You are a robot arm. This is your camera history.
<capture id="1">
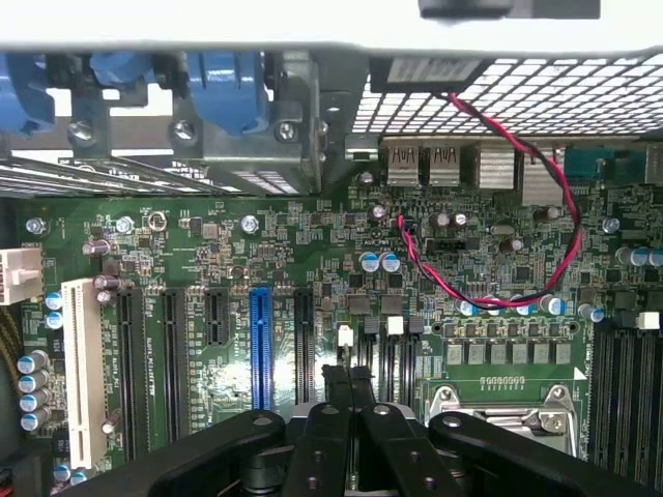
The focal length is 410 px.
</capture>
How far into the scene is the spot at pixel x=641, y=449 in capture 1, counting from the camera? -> Estimated at 7.9 inches.
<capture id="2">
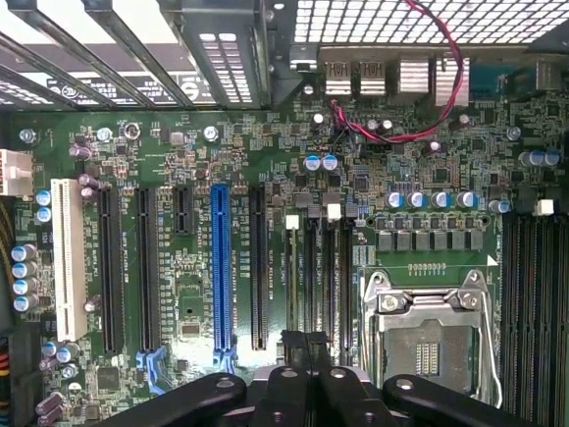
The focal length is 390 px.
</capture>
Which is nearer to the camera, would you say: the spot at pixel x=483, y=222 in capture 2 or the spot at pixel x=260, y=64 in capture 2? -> The spot at pixel x=260, y=64 in capture 2 is nearer the lens.
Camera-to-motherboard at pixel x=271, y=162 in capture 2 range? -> 8.6 inches from the camera.
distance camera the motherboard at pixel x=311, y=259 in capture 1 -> About 7.6 inches from the camera.
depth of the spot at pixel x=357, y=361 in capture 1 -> Estimated at 7.7 inches.
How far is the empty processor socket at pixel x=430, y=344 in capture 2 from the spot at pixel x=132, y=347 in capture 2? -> 6.7 inches
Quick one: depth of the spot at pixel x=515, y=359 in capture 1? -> I'd say 7.6 inches.
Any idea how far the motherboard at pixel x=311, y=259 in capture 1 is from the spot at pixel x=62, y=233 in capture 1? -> ~4.7 inches
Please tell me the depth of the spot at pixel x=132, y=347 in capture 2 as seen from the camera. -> 8.6 inches.
